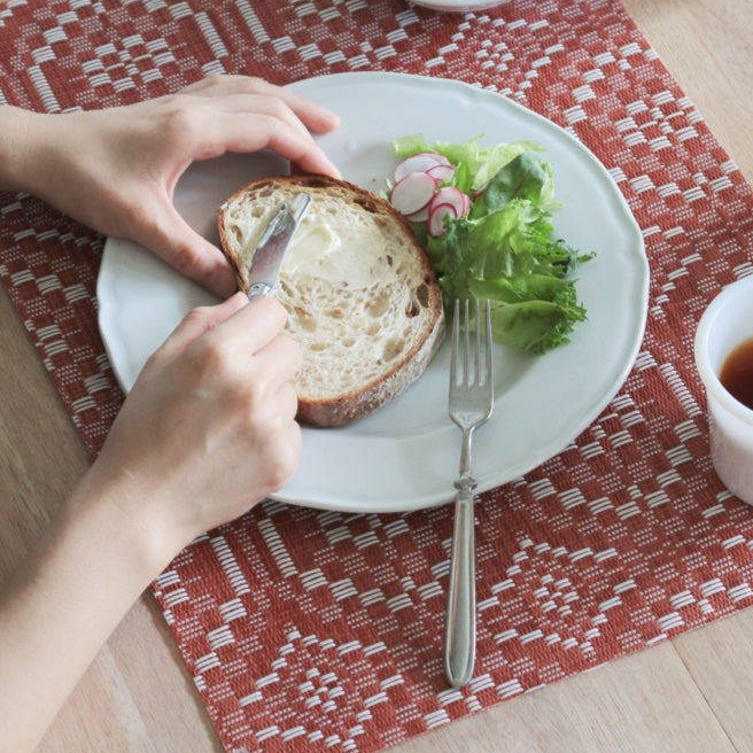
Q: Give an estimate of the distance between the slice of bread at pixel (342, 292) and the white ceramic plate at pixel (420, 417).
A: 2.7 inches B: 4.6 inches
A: A
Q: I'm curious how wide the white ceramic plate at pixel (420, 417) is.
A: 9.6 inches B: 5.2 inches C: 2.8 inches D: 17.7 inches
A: A
